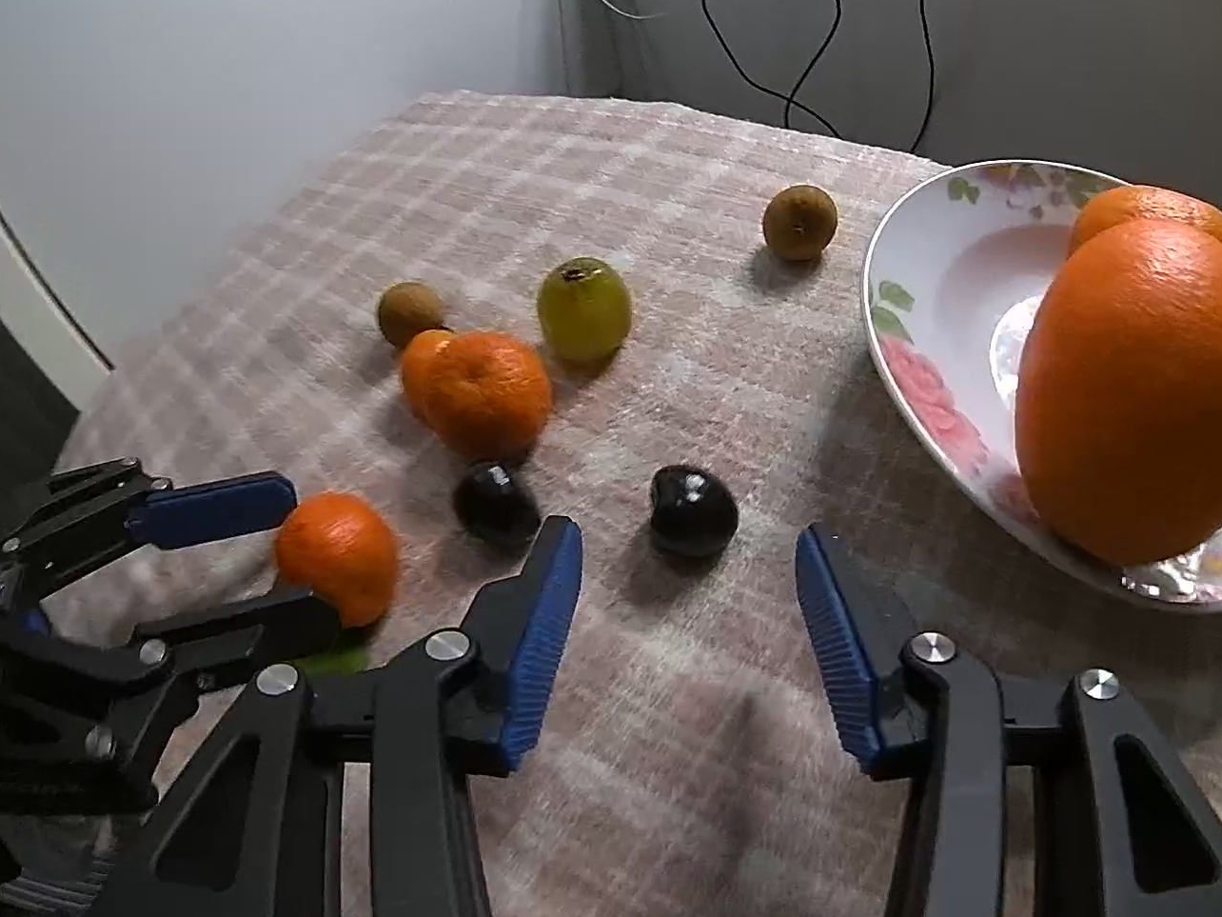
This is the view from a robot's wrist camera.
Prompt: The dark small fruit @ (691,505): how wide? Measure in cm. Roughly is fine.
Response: Best guess: 2cm.

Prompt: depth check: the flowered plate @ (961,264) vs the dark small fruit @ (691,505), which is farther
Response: The flowered plate is deeper.

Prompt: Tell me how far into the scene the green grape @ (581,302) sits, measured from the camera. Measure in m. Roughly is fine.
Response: 0.18m from the camera.

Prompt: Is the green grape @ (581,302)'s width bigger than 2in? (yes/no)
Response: No

